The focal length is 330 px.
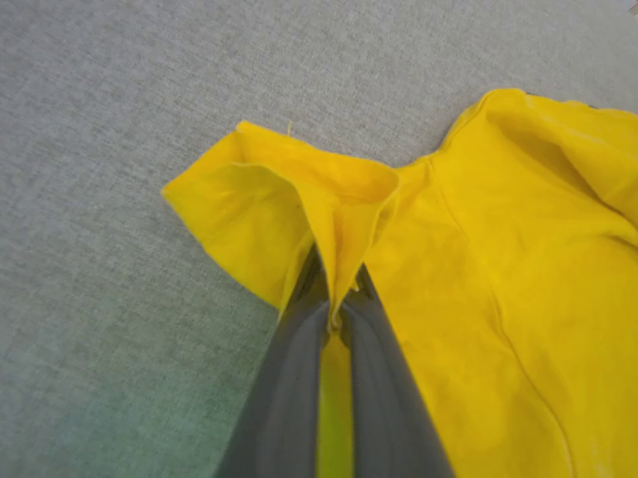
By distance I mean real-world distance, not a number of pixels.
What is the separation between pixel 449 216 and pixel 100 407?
0.127m

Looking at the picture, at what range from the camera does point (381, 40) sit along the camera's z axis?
140mm

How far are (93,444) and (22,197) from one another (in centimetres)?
7.5

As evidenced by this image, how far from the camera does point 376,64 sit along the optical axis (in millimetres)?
137

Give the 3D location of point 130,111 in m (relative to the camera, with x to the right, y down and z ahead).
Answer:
(-0.063, -0.043, 0.108)

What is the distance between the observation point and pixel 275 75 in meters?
0.123

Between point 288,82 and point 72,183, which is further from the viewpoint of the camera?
point 288,82

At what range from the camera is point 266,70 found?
4.84 inches

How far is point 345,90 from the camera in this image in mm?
130

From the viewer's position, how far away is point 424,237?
0.384 feet

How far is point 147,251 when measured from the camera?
101mm

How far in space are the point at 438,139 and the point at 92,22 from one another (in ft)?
0.455

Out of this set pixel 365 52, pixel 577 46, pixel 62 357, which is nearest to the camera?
pixel 62 357

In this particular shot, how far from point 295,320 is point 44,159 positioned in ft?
0.310

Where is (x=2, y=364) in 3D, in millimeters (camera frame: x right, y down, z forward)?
(-88, 35, 89)

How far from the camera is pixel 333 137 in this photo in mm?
123

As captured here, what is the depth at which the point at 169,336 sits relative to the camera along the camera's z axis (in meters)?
0.098

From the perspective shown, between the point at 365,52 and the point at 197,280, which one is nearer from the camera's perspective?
the point at 197,280

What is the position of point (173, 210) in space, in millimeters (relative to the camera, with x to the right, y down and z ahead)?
(-47, -9, 105)

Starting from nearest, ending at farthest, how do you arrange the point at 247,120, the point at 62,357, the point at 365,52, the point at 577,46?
the point at 62,357
the point at 247,120
the point at 365,52
the point at 577,46

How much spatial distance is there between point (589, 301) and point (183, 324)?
0.158m

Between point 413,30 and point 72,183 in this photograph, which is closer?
point 72,183
